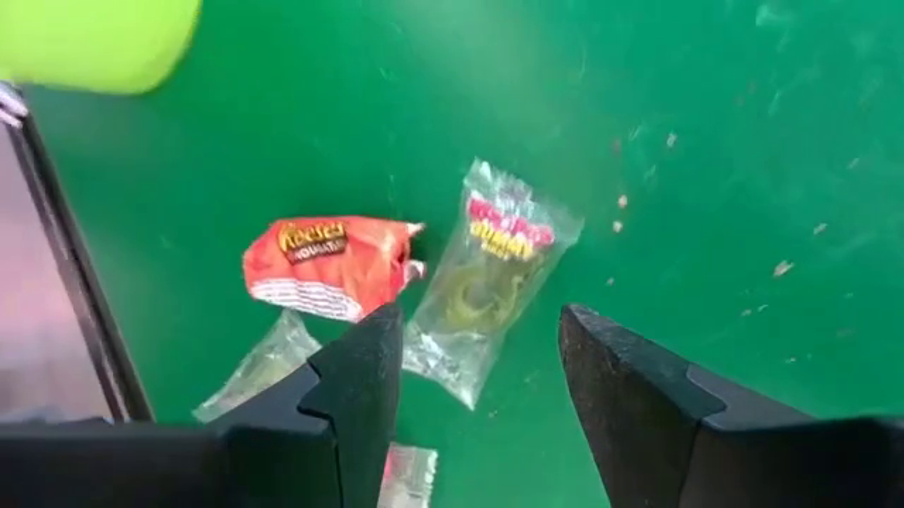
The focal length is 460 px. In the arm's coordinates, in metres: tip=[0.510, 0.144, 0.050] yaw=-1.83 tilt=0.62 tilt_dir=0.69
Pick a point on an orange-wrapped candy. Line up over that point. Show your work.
Orange-wrapped candy: at (328, 267)
Spot straight below the gripper: (549, 309)
Offset right in the picture ≈ -0.073 m
Offset up in the picture ≈ 0.012 m
Picture right, in the arm's axes = (cos(yaw), sin(yaw)) = (cos(-1.83), sin(-1.83)) = (-0.256, -0.967)
Picture up, in the arm's axes = (-sin(yaw), cos(yaw)) = (0.967, -0.256)
Move = offset right × picture right + offset up × picture up = -0.073 × (-0.256, -0.967) + 0.012 × (0.967, -0.256) = (0.030, 0.068) m
Goal = tip + move = (0.510, 0.144) + (0.030, 0.068) = (0.540, 0.212) m
Distance to move = √(0.030² + 0.068²) = 0.074 m
Lined up before the move (within 0.02 m)? 0.074 ≥ 0.02, so no
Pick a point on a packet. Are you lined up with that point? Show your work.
Packet: at (516, 233)
Spot straight below the gripper: (549, 309)
Offset right in the picture ≈ -0.008 m
Offset up in the picture ≈ 0.024 m
Picture right, in the arm's axes = (cos(yaw), sin(yaw)) = (cos(-1.83), sin(-1.83)) = (-0.256, -0.967)
Picture up, in the arm's axes = (-sin(yaw), cos(yaw)) = (0.967, -0.256)
Move = offset right × picture right + offset up × picture up = -0.008 × (-0.256, -0.967) + 0.024 × (0.967, -0.256) = (0.025, 0.002) m
Goal = tip + move = (0.510, 0.144) + (0.025, 0.002) = (0.535, 0.146) m
Distance to move = √(0.025² + 0.002²) = 0.025 m
Lined up (within 0.02 m)? 0.025 ≥ 0.02, so no
